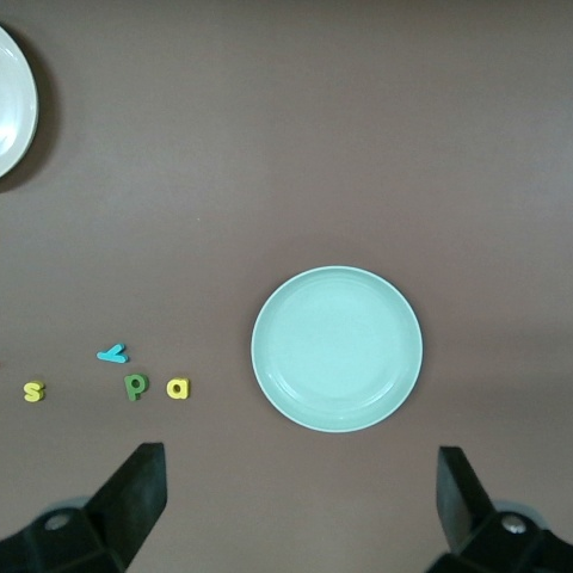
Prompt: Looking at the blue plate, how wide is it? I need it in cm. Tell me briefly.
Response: Close to 19.8 centimeters.

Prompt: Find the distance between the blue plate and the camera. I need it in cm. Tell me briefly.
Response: Its depth is about 55.7 centimeters.

